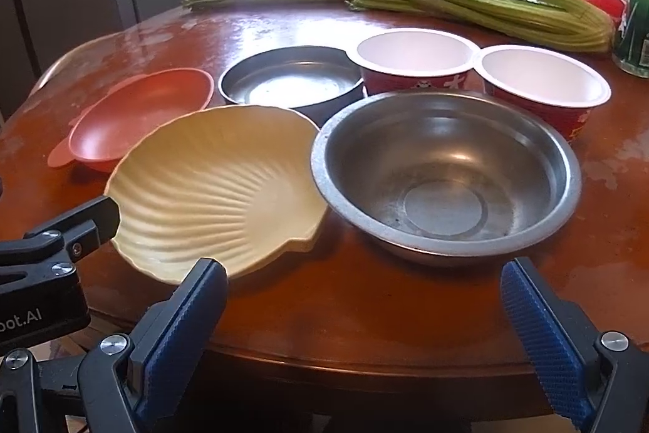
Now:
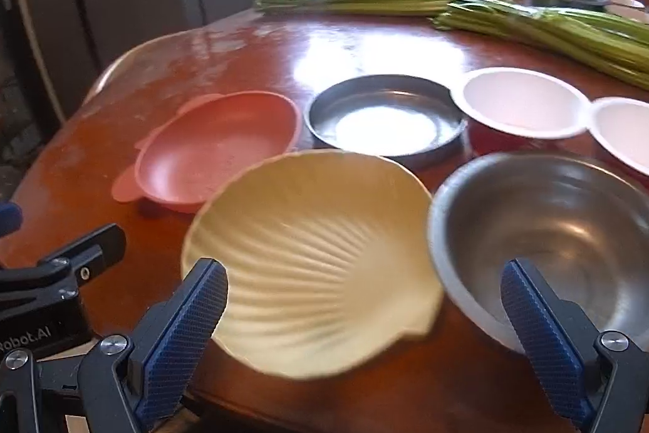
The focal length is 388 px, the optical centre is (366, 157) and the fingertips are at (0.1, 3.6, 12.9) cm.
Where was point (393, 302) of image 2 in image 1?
[287, 225]
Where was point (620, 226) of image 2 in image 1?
[508, 149]
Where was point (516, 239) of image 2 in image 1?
[409, 171]
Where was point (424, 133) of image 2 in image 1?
[328, 93]
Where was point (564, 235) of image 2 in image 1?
[456, 165]
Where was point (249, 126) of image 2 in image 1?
[170, 99]
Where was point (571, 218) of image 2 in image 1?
[460, 147]
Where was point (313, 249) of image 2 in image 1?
[218, 188]
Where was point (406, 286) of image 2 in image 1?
[300, 211]
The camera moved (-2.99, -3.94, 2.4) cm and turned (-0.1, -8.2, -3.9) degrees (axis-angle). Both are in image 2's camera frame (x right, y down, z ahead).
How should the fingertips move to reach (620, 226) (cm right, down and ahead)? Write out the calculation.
In image 1: (508, 149)
Lens distortion: too large to triangulate
Depth by eye ≈ 19.6 cm
Right of the camera ≈ 15.4 cm
Down from the camera ≈ 4.2 cm
Offset = (right, down, depth) - fingertips = (15.4, 4.2, 19.6) - (0.1, 3.6, 12.9) = (15.3, 0.6, 6.7) cm
Would closing now pinch that exact spot? no
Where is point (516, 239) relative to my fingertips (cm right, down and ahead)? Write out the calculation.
In image 1: (409, 171)
Lens distortion: too large to triangulate
Depth by eye ≈ 22.0 cm
Right of the camera ≈ 9.1 cm
Down from the camera ≈ 5.0 cm
Offset = (right, down, depth) - fingertips = (9.1, 5.0, 22.0) - (0.1, 3.6, 12.9) = (9.0, 1.4, 9.1) cm
Would closing now pinch that exact spot? no
